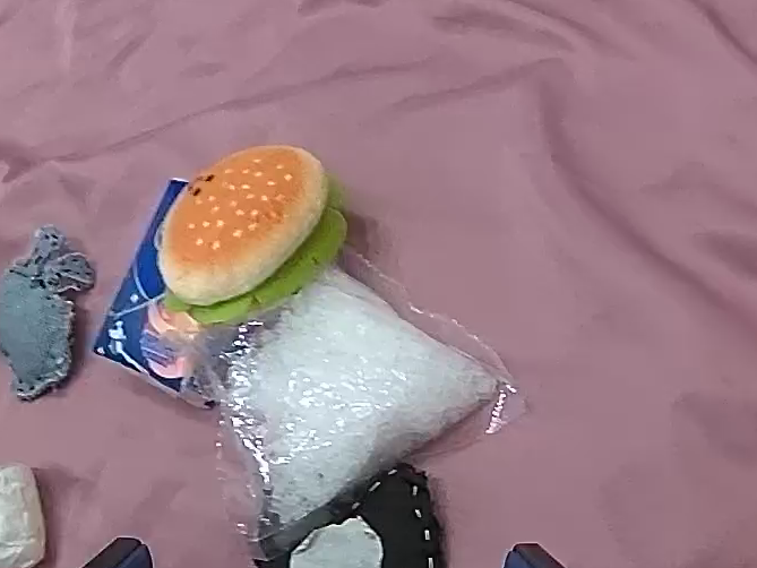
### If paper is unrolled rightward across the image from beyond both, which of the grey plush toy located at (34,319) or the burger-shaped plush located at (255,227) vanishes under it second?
The burger-shaped plush.

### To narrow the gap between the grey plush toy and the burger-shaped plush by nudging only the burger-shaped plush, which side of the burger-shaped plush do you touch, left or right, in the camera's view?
Right.

